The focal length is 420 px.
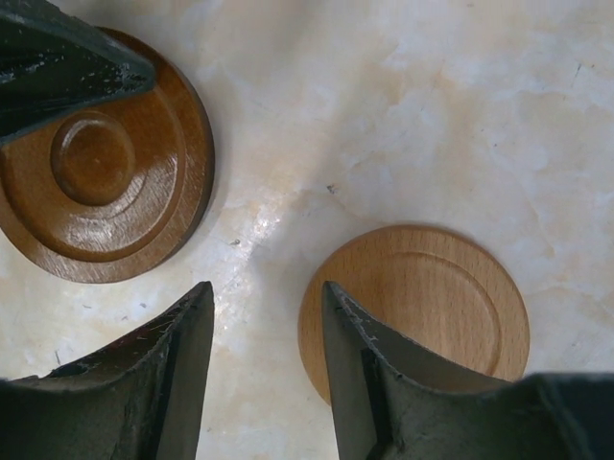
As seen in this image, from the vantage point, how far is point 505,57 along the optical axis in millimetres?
160

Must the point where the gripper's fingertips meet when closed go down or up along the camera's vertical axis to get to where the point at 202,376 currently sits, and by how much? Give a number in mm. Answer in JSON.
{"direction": "down", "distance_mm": 22}

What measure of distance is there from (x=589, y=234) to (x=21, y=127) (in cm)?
20.9

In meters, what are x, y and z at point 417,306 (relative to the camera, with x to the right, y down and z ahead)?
(0.044, 0.030, 0.168)

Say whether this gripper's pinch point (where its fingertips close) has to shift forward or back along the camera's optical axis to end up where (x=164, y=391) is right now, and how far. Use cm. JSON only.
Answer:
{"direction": "back", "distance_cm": 7.1}

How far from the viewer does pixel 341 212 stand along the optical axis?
17.3 cm

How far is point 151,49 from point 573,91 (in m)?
0.163

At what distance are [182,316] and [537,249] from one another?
0.453ft

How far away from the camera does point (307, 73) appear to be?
168 millimetres

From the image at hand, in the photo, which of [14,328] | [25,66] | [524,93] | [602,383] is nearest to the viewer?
[602,383]

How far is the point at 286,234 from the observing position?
17.7cm

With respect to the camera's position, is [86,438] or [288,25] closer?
[86,438]

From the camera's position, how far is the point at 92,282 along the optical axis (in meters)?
0.179

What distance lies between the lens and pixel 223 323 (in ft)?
0.605

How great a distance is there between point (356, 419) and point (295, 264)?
0.094 m

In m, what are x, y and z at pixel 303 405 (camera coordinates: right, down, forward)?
(-0.002, 0.079, 0.185)

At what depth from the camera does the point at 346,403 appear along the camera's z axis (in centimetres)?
10.0

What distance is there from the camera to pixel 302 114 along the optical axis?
170mm

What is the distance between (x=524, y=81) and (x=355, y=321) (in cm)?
12.0

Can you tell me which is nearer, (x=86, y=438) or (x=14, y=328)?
(x=86, y=438)

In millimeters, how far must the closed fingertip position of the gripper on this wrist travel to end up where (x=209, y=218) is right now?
50

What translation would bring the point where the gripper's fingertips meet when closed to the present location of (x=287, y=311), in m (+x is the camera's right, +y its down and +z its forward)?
(0.005, 0.014, 0.032)

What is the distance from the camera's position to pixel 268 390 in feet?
0.610

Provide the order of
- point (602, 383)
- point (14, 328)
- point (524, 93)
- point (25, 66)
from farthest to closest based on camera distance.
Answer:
point (14, 328)
point (524, 93)
point (25, 66)
point (602, 383)

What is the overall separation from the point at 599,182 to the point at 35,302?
0.822 ft

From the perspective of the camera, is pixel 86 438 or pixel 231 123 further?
pixel 231 123

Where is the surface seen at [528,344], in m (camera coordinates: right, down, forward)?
(0.085, 0.044, 0.164)
